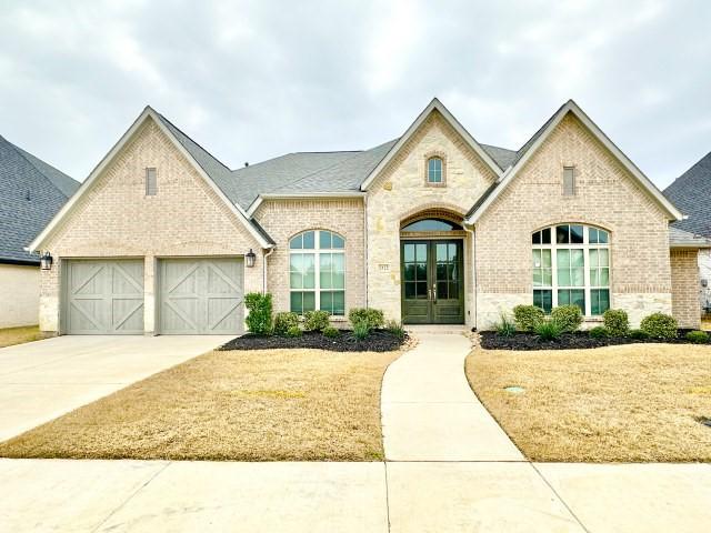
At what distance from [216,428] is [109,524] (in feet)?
5.47

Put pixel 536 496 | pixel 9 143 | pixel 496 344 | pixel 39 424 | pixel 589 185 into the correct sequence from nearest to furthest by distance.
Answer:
pixel 536 496
pixel 39 424
pixel 496 344
pixel 589 185
pixel 9 143

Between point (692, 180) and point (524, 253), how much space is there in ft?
61.1

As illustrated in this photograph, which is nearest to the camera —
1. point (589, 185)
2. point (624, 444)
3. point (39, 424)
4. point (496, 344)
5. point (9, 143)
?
point (624, 444)

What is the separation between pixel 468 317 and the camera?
13109 mm

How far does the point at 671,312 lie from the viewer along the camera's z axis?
11992mm

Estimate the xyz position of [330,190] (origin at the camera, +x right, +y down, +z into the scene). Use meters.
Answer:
(-0.86, -2.62, 13.12)

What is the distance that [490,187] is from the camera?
1259 centimetres

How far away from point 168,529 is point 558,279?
12.1 metres

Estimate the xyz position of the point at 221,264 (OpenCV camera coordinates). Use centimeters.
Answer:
(-455, -6, 1297)

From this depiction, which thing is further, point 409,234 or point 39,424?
point 409,234

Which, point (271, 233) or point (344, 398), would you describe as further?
point (271, 233)

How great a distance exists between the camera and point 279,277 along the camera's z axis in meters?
13.3

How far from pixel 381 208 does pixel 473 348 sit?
5.37m

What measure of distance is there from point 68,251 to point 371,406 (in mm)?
12812

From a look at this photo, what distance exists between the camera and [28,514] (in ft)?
9.16

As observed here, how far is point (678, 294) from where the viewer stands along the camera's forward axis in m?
12.7

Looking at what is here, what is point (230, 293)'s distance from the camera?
12.9 m

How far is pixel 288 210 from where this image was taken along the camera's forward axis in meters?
13.4

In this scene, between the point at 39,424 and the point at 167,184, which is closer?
the point at 39,424

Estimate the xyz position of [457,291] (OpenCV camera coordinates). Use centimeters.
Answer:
(369, 91, 1384)

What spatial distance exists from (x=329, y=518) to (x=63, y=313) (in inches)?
560

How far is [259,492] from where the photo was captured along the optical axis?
3.04 m
